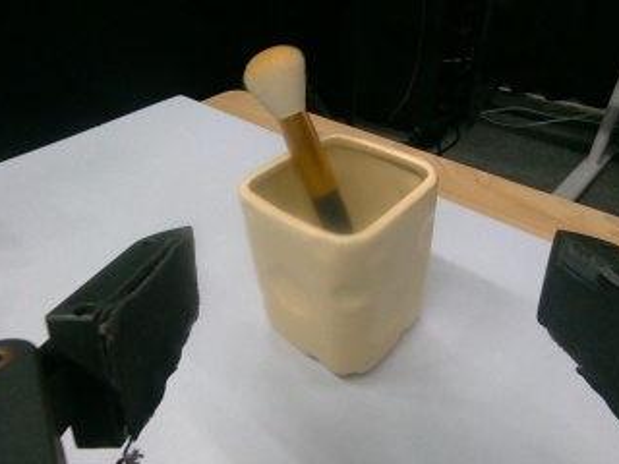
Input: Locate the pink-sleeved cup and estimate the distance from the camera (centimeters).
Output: No pink-sleeved cup in this image.
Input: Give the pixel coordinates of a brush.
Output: <298, 124>
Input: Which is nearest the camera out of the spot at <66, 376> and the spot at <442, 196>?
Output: The spot at <66, 376>.
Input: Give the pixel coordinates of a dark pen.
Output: Not in the image.
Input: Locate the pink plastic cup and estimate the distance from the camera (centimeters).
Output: Pink plastic cup not visible.
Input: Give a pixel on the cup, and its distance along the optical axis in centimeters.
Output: <339, 267>, 18.4 centimeters
